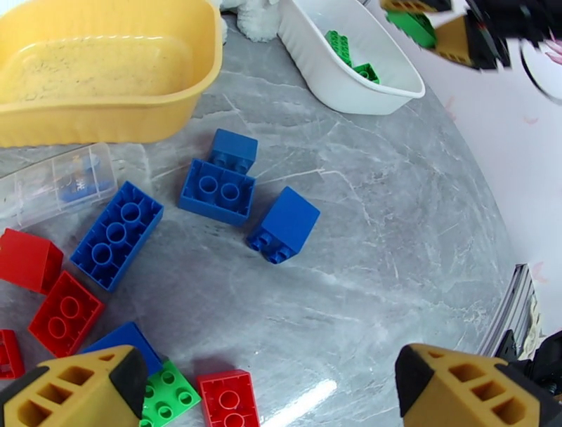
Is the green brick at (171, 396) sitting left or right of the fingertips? Left
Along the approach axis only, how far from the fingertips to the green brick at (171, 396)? Roughly 0.8 inches
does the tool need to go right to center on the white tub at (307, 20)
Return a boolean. True
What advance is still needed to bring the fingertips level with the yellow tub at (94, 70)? Roughly 7.5 inches
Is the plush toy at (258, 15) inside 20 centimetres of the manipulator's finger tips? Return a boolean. False
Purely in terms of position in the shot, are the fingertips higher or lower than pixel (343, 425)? Higher
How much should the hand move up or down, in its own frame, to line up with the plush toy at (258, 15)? Up by 6.5 inches
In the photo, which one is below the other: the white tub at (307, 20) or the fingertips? The fingertips
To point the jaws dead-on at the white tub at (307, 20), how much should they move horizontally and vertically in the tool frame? Right by 1.4 inches, up by 6.1 inches
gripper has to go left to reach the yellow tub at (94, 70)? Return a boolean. True
